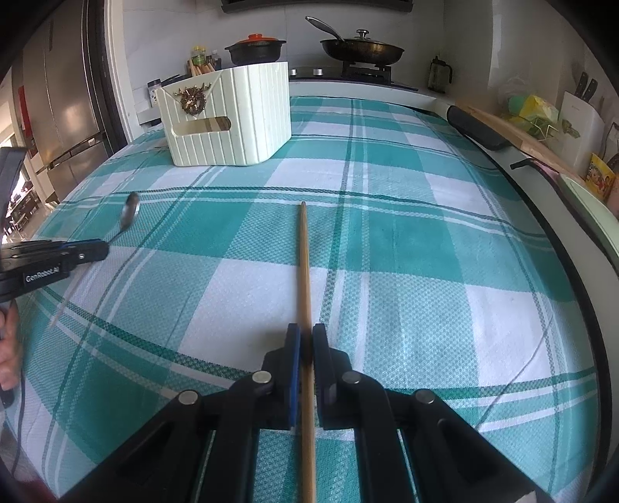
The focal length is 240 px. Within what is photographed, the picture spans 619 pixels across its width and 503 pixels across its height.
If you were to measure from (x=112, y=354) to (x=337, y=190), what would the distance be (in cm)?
23.9

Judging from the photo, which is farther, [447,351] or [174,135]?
[174,135]

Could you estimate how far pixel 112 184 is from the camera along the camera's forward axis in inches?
11.48

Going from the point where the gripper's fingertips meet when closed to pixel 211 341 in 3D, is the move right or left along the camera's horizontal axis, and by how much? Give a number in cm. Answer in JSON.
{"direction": "left", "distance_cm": 5.5}

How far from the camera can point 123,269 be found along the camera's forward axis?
6.43 inches

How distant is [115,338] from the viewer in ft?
0.400

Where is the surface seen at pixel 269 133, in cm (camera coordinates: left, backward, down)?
(4.5, -25.9, -16.5)

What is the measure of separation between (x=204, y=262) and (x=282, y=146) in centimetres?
22.2

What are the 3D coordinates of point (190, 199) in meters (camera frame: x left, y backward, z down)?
(0.121, -0.225, -0.072)

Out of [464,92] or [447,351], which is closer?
[447,351]

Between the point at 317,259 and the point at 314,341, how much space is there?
7.4 cm

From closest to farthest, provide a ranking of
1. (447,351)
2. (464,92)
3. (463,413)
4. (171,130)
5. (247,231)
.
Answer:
(463,413), (447,351), (247,231), (171,130), (464,92)

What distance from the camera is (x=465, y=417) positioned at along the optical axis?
8.8 cm

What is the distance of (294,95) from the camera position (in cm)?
56.9

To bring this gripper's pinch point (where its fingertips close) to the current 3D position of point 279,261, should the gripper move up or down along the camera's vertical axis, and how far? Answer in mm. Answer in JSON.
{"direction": "up", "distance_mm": 41}

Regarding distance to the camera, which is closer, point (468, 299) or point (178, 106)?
point (468, 299)

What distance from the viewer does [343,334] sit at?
5.06 inches

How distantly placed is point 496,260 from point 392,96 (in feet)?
2.028

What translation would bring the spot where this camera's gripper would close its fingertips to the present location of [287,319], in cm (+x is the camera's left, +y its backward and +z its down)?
(1.2, -0.7, -0.6)

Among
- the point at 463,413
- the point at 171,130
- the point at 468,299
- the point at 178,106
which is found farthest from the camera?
the point at 171,130

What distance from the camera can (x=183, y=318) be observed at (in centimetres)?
13.6

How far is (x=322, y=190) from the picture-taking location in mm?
224

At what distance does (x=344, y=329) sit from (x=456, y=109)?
1.950ft

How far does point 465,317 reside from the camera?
5.06 inches

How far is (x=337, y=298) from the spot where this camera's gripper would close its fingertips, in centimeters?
3.0

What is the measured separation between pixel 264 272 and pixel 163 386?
99 millimetres

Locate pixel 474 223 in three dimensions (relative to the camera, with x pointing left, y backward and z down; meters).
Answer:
(-0.169, -0.191, -0.044)
